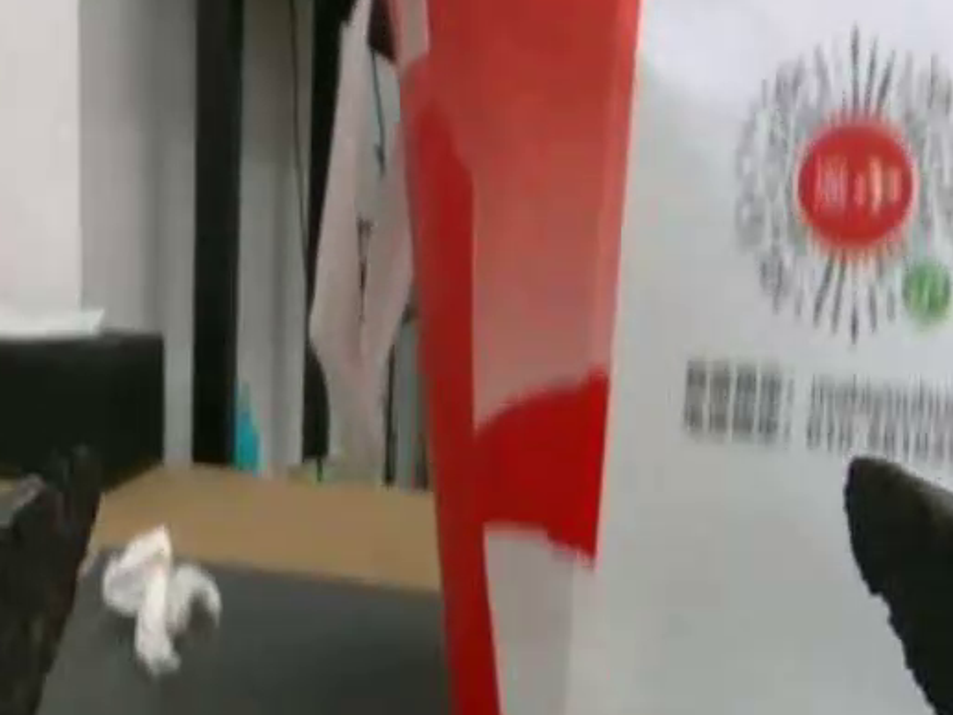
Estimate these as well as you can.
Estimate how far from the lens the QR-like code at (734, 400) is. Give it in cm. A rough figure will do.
19
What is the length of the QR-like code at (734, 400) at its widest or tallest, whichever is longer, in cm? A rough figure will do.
2
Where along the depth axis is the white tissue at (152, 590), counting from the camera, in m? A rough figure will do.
0.50
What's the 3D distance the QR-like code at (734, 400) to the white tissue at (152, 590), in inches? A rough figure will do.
15
